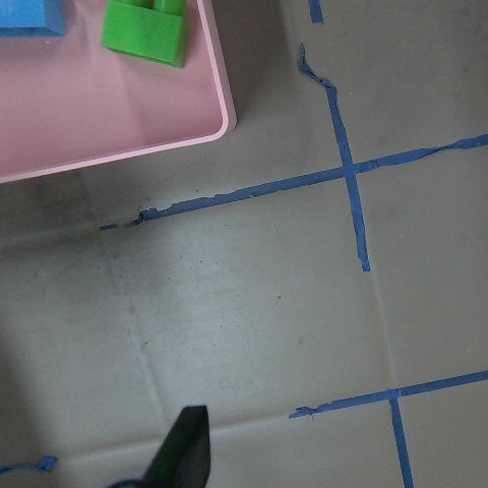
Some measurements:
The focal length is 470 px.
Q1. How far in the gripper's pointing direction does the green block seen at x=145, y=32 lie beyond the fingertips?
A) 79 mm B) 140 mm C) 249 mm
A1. C

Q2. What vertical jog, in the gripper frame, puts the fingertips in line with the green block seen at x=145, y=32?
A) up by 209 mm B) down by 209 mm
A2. A

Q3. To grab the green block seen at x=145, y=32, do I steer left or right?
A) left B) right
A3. A

